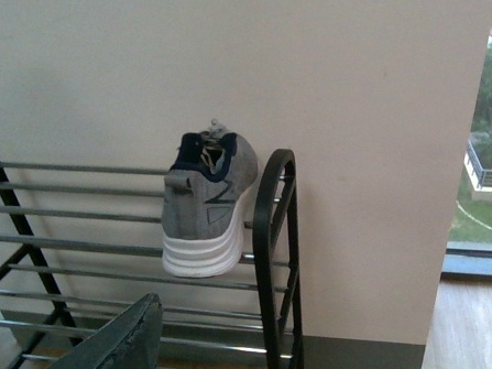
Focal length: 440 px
Distance from the fingertips to the shoe: 390 mm.
